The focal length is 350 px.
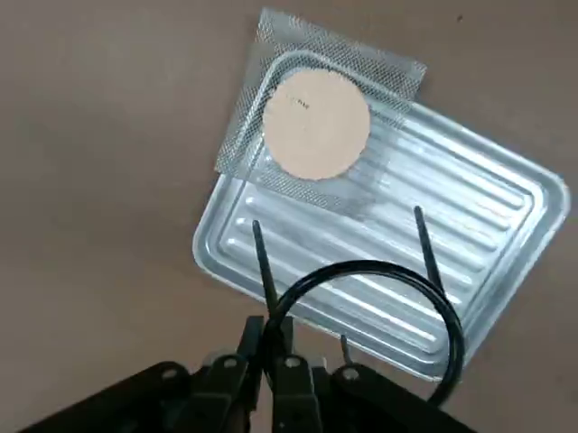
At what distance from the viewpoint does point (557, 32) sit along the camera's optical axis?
0.855 ft

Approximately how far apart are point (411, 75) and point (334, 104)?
6.5 centimetres

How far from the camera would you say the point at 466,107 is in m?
0.28

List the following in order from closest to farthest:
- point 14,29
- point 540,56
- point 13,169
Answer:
1. point 540,56
2. point 14,29
3. point 13,169

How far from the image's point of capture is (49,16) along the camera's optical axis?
28.4 cm

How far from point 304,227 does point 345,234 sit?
35 mm

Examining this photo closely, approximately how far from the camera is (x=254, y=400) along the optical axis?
4.82 inches

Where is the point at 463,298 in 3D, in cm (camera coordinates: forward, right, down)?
(30.2, 15.0, 6.6)

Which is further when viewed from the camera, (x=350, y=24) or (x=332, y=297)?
(x=332, y=297)

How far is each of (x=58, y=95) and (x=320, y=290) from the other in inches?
11.07

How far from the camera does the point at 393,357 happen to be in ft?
1.02

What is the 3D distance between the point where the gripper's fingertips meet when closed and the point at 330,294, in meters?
0.16

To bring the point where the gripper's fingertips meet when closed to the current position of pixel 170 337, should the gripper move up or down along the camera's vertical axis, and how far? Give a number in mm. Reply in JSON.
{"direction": "down", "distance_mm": 60}

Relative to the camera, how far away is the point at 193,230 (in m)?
0.31

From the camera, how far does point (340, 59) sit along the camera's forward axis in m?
0.27

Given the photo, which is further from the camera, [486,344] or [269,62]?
[486,344]

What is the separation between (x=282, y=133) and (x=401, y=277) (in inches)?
6.61

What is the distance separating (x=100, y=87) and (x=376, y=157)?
23.7 cm

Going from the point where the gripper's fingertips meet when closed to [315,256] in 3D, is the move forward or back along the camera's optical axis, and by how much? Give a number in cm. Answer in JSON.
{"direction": "forward", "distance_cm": 14.8}

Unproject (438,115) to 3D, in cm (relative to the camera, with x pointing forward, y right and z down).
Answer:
(27.2, 11.6, -8.3)

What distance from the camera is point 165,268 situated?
0.32 m

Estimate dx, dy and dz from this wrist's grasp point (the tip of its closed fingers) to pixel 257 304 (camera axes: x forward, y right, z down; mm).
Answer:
(164, -22, 25)

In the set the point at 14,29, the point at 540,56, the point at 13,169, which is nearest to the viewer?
the point at 540,56

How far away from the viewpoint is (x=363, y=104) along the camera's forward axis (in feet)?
0.88

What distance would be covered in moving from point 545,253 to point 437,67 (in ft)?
0.59

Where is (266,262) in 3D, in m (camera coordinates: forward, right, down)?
(0.229, -0.015, 0.027)
